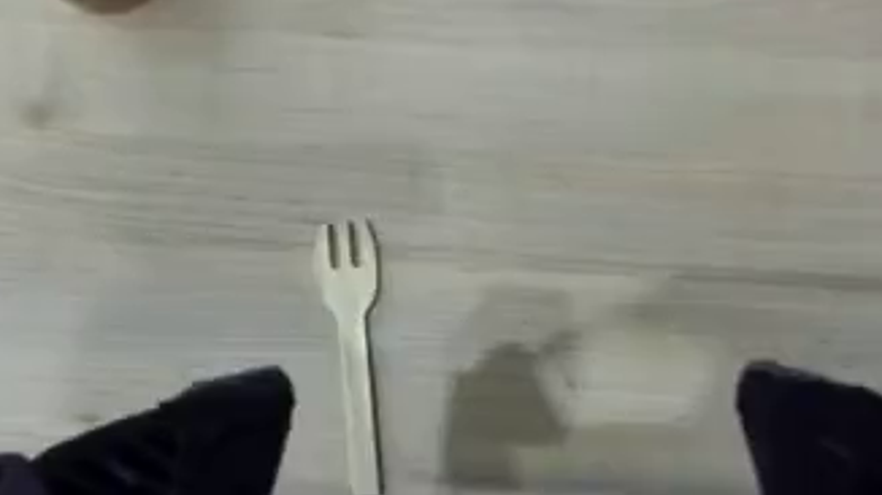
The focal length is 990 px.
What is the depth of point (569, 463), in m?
0.40
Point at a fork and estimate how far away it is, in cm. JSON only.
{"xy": [347, 255], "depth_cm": 40.3}
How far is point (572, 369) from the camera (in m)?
0.40
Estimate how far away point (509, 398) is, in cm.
39.9
